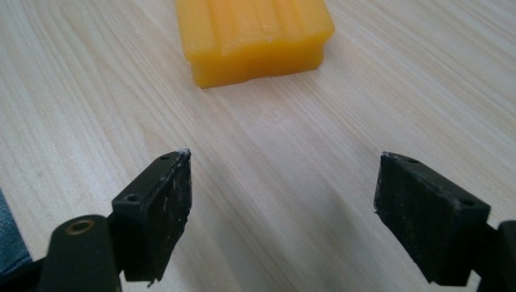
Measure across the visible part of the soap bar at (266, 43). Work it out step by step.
Physical size ≈ 6.7 cm
Endpoints: (181, 43), (324, 43)
Apparent size = 324 - 181 = 143 px
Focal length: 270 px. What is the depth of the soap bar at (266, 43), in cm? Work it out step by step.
Depth = focal length * physical size / apparent size = 270 * 6.7 / 143 = 12.7 cm
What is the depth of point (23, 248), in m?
0.114
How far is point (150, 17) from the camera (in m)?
0.163
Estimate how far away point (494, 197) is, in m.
0.125
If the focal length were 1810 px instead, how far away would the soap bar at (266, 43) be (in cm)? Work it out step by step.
Depth = focal length * physical size / apparent size = 1810 * 6.7 / 143 = 84.8 cm
